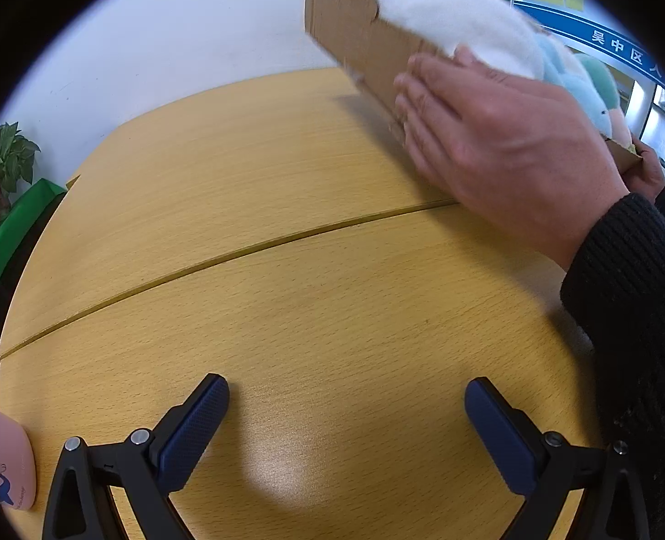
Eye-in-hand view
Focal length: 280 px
The z-distance from the camera to the wooden table at 298,298 is 15.9 cm.
The Euclidean distance from the wooden table at 298,298 to the spot at pixel 260,439 measures 8.0 cm.
The camera sees the spot at pixel 553,305 at a depth of 14.9 cm.
The estimated depth of the spot at pixel 325,507 from the camera is 8.7 cm.
The actual distance between the spot at pixel 532,318 and the spot at pixel 234,74 is close to 99.9 cm.
The distance from the camera to the spot at pixel 532,318 comes out to 14.3 cm.
